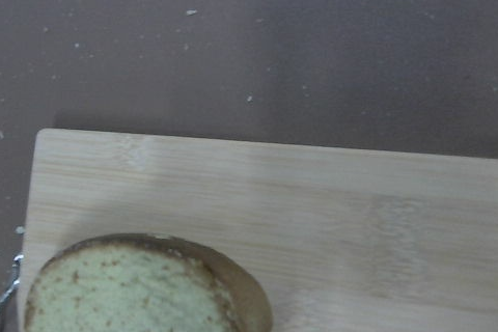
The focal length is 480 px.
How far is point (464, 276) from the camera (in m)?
0.173
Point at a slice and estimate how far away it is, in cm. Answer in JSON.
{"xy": [138, 319], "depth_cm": 16.1}
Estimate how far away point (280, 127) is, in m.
0.213
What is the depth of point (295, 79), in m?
0.213
